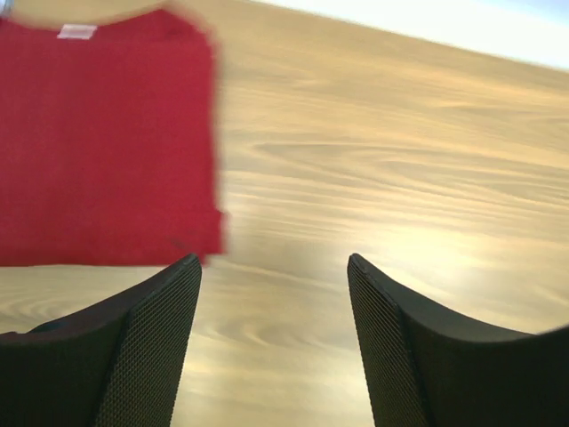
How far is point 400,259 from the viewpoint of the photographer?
331 millimetres

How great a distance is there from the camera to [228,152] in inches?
12.50

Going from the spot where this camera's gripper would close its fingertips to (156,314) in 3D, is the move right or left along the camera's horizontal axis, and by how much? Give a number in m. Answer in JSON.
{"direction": "left", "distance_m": 0.031}

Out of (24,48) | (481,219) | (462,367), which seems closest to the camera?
(462,367)

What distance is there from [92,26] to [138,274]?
0.730 feet

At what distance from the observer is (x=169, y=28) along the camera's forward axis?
0.296 m

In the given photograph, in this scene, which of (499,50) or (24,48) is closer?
(24,48)

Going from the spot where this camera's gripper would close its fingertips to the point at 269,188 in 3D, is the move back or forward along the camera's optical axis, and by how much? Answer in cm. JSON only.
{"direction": "forward", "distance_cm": 17.1}

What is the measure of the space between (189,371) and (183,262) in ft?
0.705

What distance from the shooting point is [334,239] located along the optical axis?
0.325m

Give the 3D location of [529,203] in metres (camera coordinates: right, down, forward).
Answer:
(0.246, -0.015, 0.349)

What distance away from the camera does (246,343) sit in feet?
1.021

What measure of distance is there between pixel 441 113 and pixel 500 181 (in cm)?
9.1

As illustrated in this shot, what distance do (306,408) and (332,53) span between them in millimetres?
333

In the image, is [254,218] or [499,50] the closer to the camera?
[254,218]

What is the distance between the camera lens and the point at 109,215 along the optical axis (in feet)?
0.916

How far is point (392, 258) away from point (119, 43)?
0.306 m

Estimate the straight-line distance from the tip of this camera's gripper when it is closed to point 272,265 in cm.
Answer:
17.0

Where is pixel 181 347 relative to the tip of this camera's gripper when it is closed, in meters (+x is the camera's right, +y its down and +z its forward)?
(-0.031, 0.028, -0.025)

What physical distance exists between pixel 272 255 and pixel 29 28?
0.937 feet

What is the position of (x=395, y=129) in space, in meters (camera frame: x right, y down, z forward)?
(0.105, -0.086, 0.337)

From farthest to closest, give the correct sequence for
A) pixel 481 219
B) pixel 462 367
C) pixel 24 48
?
pixel 481 219 → pixel 24 48 → pixel 462 367

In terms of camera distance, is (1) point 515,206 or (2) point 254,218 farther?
(1) point 515,206

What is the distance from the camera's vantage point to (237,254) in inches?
12.37

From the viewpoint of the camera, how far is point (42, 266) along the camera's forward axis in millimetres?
295

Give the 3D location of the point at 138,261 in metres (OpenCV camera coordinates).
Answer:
(-0.122, 0.036, 0.285)

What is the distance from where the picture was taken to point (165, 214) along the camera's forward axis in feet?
0.932
